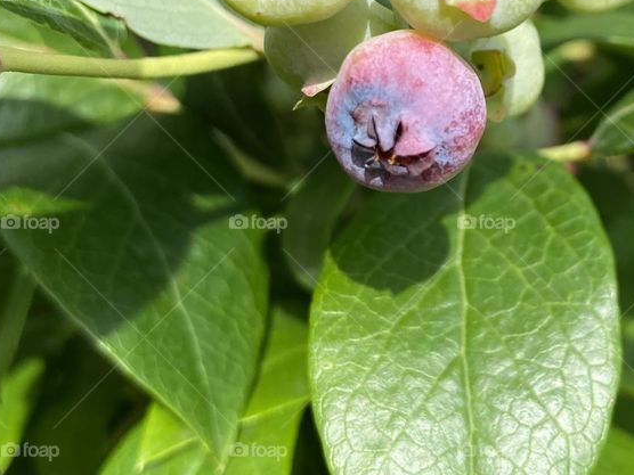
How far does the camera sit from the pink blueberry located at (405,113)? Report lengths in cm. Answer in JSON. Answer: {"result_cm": 12.7}
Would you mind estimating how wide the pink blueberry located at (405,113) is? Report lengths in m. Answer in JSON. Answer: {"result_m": 0.012}
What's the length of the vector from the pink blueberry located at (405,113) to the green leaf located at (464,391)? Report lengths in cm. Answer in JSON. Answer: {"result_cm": 2.8}
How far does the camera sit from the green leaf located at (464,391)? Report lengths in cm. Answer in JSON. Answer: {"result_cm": 14.2}
